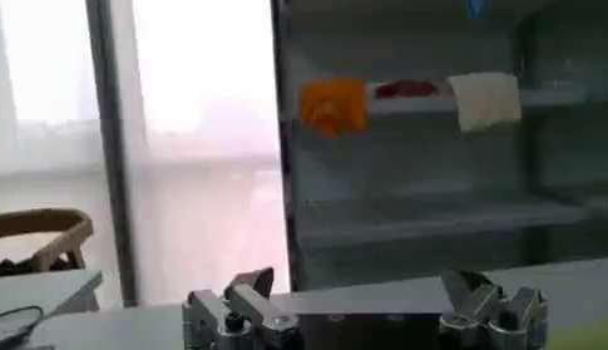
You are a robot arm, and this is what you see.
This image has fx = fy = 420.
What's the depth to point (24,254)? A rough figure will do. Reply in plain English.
From the lens, point (24,254) is about 5 feet away.
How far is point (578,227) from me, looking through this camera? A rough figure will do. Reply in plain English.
From the lens, point (578,227) is about 5 feet away.
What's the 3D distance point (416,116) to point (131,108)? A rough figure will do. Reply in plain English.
As the crow flies, point (416,116) to point (131,108) is 4 feet.
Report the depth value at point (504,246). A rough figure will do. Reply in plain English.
Point (504,246) sits 5 feet from the camera.
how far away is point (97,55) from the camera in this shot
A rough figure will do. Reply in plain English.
The camera is separated from point (97,55) by 6 feet.
